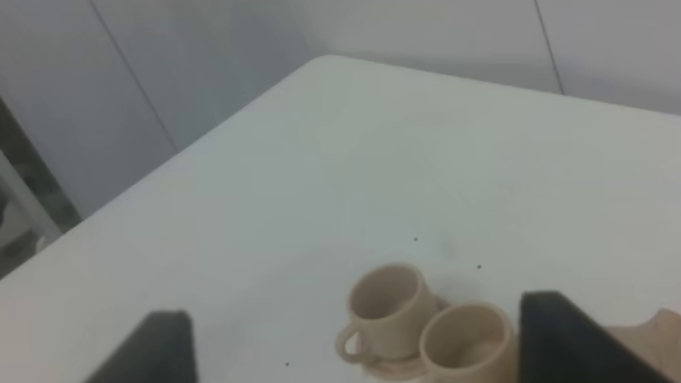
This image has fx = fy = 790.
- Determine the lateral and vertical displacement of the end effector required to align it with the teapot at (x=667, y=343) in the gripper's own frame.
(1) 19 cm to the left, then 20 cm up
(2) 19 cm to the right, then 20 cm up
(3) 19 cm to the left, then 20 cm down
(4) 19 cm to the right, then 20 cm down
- (4)
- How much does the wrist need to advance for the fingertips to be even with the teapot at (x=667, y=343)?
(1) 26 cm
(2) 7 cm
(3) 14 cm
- (1)
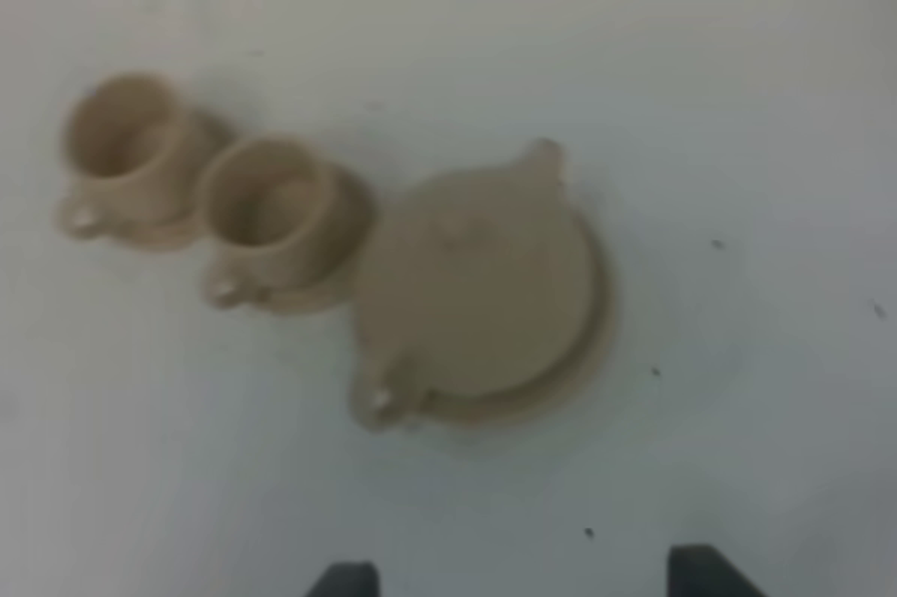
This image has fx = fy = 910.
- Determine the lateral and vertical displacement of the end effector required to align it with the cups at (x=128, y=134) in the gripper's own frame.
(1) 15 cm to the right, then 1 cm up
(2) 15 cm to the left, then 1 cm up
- (2)
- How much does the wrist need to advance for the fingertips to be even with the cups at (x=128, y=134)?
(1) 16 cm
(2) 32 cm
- (2)
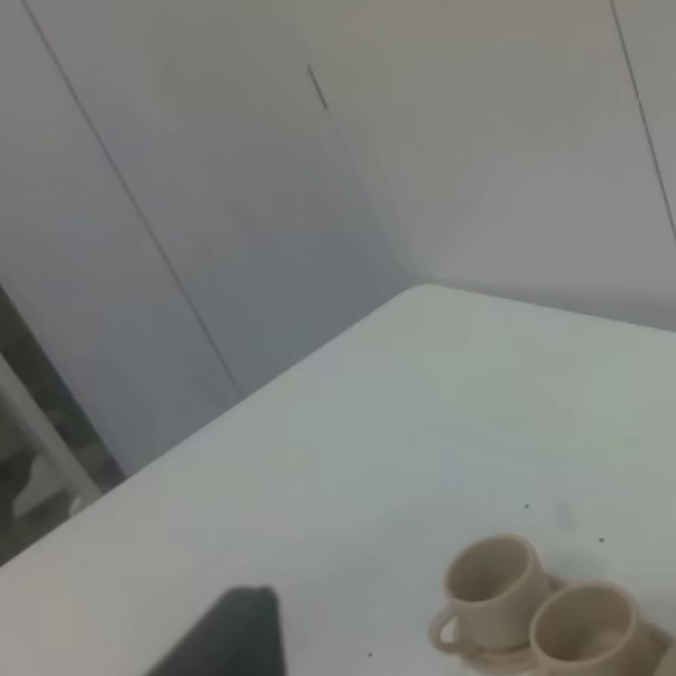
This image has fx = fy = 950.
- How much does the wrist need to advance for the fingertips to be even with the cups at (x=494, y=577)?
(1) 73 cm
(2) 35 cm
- (2)
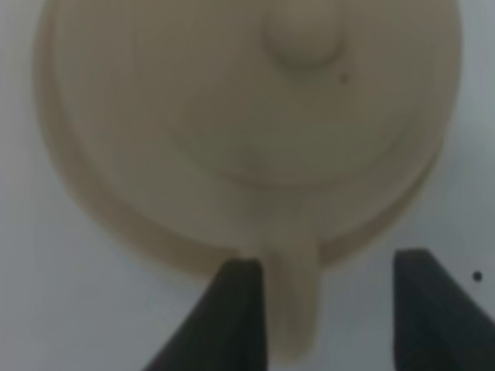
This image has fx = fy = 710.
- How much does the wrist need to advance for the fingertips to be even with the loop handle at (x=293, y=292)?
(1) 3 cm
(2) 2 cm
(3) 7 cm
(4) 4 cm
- (3)
